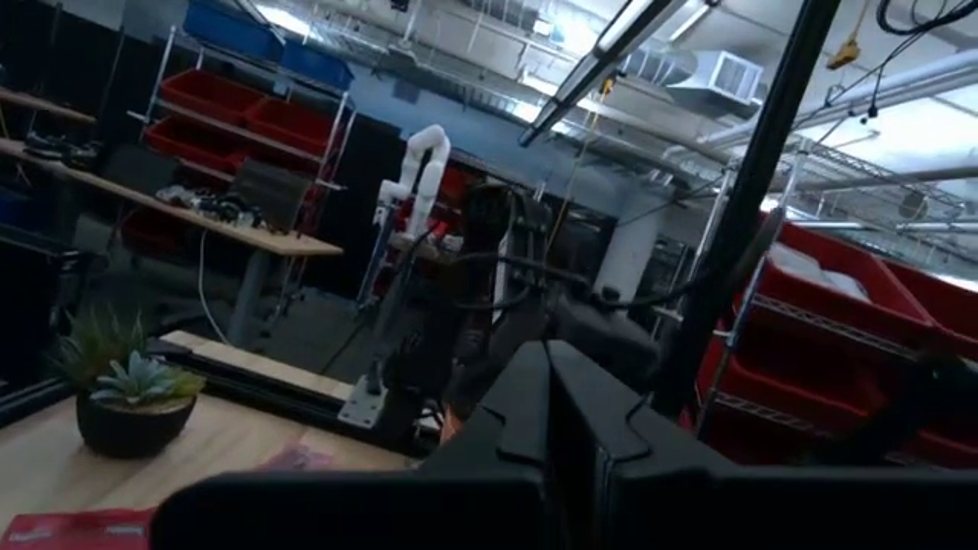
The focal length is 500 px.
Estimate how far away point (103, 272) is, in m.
3.041
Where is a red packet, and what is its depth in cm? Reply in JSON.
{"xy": [107, 529], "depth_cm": 39.9}
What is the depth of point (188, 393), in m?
0.515
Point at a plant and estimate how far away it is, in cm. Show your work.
Position in the image: (144, 382)
Endpoints: (144, 405), (152, 358)
Size in the image = √((152 - 144)² + (405 - 358)²) = 48 px
Real size ≈ 4.7 cm
Depth = focal length × real size / size in the image = 500 × 4.7 / 48 = 49.0 cm
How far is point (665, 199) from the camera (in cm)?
492.2
